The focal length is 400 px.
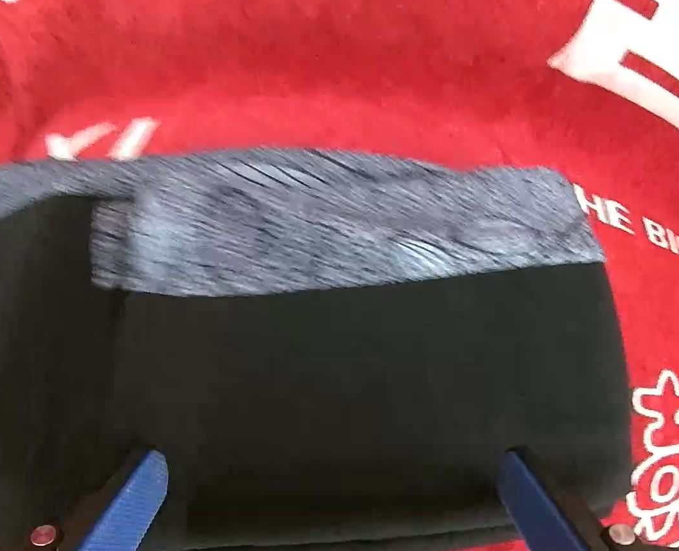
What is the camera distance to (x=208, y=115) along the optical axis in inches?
8.79

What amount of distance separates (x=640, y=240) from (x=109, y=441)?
1.145 ft

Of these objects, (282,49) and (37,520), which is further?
(282,49)

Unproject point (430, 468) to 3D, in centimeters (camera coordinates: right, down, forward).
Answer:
(3.1, 6.2, 11.6)

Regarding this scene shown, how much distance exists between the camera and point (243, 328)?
0.134 m

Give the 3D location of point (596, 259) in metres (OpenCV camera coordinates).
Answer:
(0.119, -0.012, 0.156)

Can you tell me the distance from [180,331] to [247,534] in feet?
0.240

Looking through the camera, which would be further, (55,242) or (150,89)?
(150,89)

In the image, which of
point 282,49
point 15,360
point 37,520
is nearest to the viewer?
point 37,520

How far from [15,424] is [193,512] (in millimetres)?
79

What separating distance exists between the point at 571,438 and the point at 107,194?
0.733ft

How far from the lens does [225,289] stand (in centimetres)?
13.9

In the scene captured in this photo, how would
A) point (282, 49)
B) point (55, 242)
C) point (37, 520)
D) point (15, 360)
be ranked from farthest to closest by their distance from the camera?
1. point (282, 49)
2. point (55, 242)
3. point (15, 360)
4. point (37, 520)

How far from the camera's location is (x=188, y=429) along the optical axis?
115mm

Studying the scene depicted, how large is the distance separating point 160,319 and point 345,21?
0.182 meters

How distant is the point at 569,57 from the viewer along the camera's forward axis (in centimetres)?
19.1

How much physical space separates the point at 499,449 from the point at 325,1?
0.742ft

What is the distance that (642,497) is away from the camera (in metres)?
0.156

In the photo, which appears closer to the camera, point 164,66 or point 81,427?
point 81,427

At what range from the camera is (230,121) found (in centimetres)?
22.2

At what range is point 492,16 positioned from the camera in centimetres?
17.7

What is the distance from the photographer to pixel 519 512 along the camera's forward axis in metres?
0.088

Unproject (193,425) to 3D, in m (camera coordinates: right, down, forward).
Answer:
(-0.048, 0.048, 0.116)
